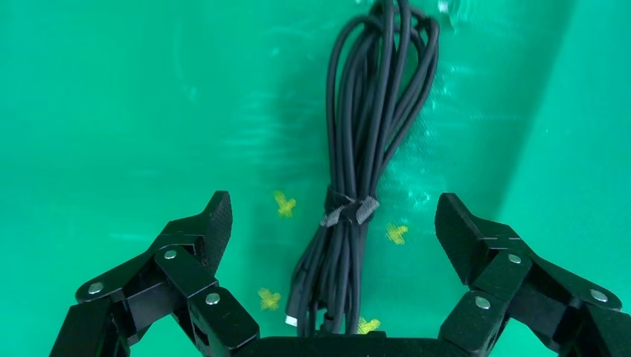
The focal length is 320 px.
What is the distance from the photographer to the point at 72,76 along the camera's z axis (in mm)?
179

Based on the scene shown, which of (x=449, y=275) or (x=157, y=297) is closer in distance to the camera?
(x=157, y=297)

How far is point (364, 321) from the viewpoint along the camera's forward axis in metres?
0.192

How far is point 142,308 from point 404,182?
0.425 ft

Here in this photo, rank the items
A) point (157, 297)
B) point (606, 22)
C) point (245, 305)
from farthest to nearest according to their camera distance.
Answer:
1. point (245, 305)
2. point (606, 22)
3. point (157, 297)

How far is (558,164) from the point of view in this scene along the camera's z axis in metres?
0.161

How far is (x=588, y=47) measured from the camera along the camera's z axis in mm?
149

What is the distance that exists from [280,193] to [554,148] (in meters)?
0.142

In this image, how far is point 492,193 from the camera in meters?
0.168

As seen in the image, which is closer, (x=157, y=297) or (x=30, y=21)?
(x=157, y=297)

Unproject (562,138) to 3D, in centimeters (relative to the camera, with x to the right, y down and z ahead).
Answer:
(12.1, -2.2, 15.8)

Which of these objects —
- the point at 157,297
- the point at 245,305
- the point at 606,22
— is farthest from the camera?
the point at 245,305

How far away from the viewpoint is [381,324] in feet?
0.628

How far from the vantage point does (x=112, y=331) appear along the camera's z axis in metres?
0.084

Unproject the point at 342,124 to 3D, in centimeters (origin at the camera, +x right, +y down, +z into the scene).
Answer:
(1.2, -2.7, 15.0)

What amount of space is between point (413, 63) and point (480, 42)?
3.2 centimetres

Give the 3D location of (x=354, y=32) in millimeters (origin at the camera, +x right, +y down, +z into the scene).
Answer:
(19, -74, 159)

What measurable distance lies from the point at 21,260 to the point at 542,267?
11.26 inches

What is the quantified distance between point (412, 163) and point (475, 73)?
0.052m

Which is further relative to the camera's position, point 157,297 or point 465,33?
point 465,33

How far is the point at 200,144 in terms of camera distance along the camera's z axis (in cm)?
18.0

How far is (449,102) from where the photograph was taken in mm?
161

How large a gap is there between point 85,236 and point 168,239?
4.93 inches
